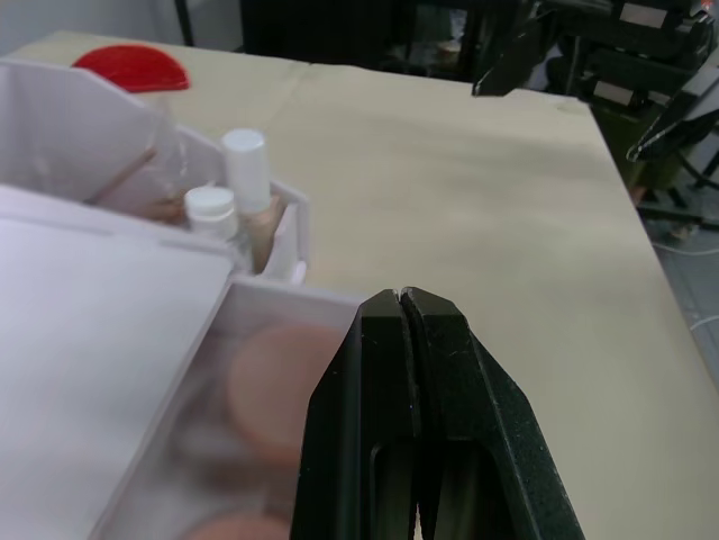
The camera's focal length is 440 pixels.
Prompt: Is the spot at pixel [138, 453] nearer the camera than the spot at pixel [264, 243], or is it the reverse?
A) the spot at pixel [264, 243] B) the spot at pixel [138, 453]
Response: B) the spot at pixel [138, 453]

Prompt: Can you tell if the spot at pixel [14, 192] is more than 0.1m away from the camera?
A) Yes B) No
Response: A) Yes

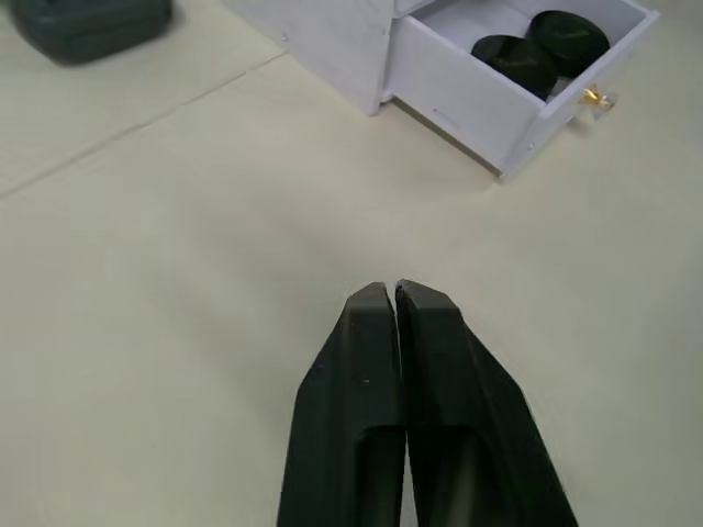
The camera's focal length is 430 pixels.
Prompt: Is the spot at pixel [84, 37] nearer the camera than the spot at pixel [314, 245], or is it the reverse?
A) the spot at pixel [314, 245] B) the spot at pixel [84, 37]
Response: A) the spot at pixel [314, 245]

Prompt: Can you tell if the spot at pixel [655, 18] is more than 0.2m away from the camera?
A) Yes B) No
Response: A) Yes

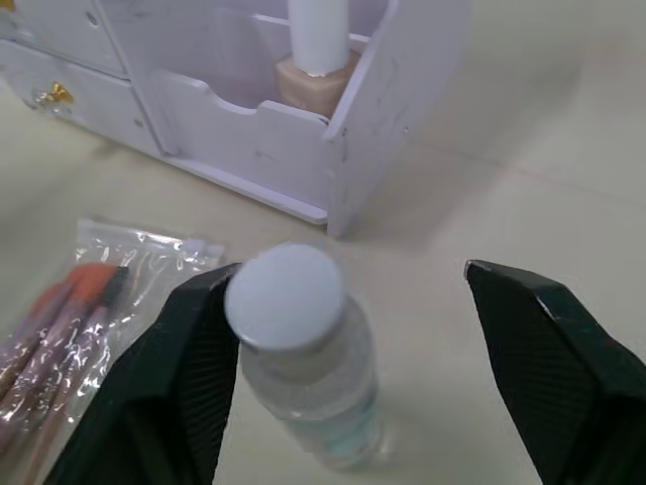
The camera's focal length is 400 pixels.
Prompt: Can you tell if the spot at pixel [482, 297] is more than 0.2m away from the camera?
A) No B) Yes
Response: A) No

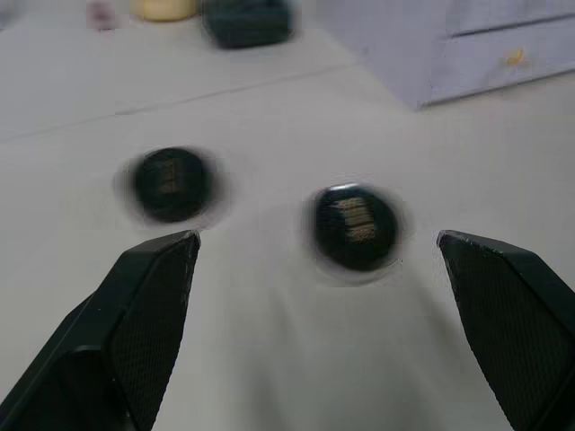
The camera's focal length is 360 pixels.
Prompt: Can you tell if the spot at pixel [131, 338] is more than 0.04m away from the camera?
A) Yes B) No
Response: A) Yes

